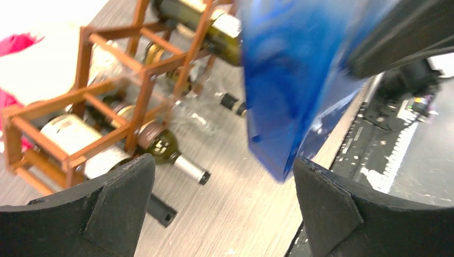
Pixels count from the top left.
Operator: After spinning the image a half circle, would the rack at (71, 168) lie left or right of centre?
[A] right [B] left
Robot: [A] right
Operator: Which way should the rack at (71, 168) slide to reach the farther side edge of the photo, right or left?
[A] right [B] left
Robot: [A] right
